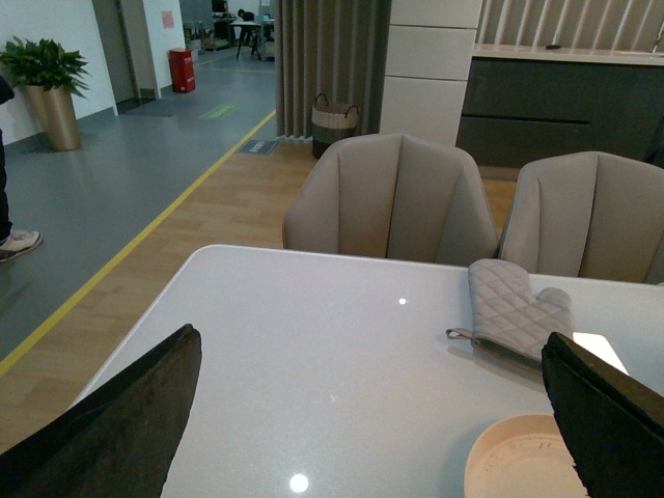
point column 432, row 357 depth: 0.59 m
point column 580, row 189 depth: 0.85 m
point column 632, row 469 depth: 0.07 m
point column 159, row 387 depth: 0.08 m
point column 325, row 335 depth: 0.63 m
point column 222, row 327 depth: 0.65 m
